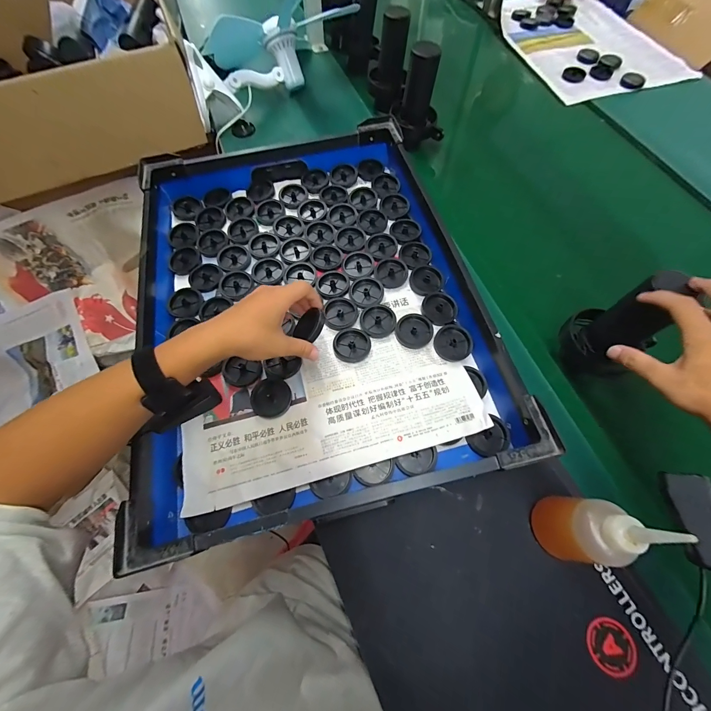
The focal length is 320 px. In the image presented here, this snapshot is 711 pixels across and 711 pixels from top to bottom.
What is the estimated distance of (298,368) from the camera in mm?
445

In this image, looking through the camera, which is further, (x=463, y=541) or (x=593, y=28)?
(x=593, y=28)

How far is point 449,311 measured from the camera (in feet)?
1.562

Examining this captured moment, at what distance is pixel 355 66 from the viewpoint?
833 millimetres

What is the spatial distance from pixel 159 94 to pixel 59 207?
1.279ft

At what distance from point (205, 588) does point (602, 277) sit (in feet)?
4.384

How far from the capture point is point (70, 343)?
2.675 ft

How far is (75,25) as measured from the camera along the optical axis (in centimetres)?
80.0

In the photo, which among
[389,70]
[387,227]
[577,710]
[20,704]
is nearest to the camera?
[20,704]

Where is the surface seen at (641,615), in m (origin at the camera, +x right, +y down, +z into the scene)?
(0.306, 0.278, 0.340)

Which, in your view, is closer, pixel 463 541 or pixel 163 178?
pixel 463 541

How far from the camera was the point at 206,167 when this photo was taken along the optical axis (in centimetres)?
57.7

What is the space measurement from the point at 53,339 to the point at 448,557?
1.026 m

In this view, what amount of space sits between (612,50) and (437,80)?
53.2 cm

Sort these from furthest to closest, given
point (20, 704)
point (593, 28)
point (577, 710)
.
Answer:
1. point (593, 28)
2. point (577, 710)
3. point (20, 704)

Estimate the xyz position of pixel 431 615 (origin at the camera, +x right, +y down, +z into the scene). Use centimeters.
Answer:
(8.4, 28.7, 35.1)

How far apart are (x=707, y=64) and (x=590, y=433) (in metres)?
1.533

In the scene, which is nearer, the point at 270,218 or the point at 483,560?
the point at 483,560

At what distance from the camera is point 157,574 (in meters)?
0.998

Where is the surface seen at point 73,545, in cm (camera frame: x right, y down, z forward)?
(-23.6, 15.9, 26.6)

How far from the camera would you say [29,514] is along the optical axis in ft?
0.799

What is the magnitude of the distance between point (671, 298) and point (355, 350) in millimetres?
348

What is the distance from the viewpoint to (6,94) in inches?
24.39
